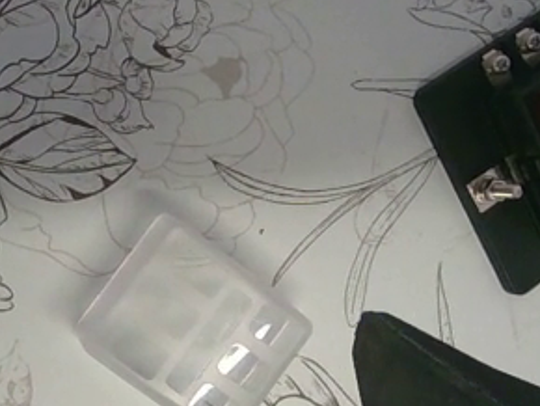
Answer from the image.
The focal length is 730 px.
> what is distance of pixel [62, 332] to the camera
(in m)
0.225 m
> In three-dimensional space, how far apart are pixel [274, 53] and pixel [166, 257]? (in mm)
76 mm
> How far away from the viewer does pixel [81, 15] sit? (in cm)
22.1 cm
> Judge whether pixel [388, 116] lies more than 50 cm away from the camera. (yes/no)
no
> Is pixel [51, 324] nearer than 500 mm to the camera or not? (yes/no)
yes
